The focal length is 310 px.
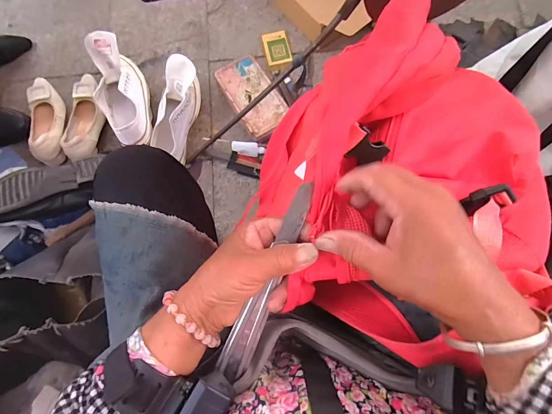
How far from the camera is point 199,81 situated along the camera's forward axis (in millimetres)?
824

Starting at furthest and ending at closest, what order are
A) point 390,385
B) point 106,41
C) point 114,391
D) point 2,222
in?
point 106,41 → point 2,222 → point 390,385 → point 114,391

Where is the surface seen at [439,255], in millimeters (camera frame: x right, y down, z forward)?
(100, 30, 188)

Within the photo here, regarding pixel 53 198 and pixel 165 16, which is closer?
pixel 53 198

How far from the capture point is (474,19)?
818 millimetres

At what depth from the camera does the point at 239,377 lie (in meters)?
0.27

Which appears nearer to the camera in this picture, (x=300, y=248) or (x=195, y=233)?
(x=300, y=248)

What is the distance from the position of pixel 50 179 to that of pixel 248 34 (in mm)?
620

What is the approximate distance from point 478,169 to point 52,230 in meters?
0.76

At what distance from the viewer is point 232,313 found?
0.845ft

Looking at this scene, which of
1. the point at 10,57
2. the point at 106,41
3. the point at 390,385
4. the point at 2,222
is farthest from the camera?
the point at 10,57

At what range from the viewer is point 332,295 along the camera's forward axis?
0.32 m

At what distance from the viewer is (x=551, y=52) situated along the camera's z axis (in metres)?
0.48

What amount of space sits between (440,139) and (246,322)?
245 millimetres

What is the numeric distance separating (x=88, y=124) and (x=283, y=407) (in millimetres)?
813

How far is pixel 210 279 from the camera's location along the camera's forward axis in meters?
0.24

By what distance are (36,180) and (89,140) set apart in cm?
16.1

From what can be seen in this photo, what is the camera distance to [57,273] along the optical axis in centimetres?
50.6

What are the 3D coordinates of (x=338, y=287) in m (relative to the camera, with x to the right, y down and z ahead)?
(0.067, 0.085, 0.326)

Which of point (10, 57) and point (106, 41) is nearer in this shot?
point (106, 41)

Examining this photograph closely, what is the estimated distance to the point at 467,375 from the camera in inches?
8.82

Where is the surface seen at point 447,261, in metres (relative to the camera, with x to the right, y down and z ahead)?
(0.104, 0.033, 0.186)

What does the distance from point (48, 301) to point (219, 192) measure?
1.306ft
